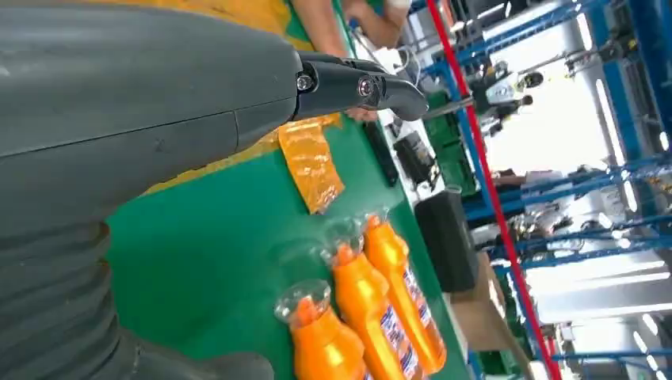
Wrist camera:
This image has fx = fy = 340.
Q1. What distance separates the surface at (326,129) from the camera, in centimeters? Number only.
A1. 62.4

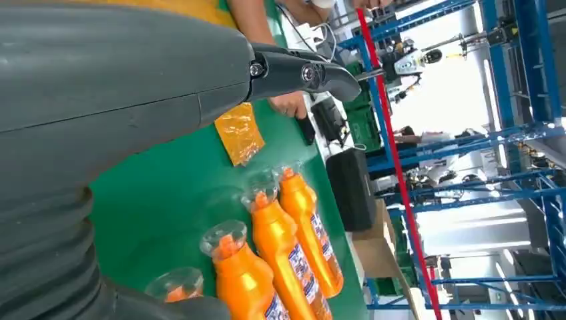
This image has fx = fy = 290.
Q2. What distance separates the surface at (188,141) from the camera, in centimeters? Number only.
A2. 40.9

